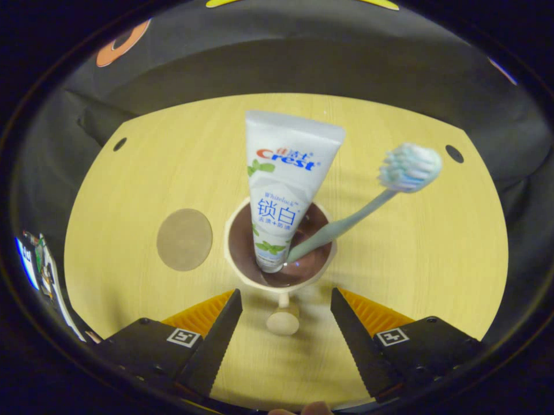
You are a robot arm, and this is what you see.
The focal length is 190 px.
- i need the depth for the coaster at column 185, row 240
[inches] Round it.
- Roughly 9in from the viewpoint.
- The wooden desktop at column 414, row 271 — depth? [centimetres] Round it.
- About 17cm from the camera.
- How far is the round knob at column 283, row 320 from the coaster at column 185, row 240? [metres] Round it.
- Best guess: 0.18m.
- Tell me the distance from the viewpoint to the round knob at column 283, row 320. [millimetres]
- The round knob at column 283, row 320 sits about 90mm away.
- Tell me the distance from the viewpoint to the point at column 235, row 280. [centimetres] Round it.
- The camera is 19cm from the point at column 235, row 280.
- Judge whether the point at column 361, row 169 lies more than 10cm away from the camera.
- Yes.
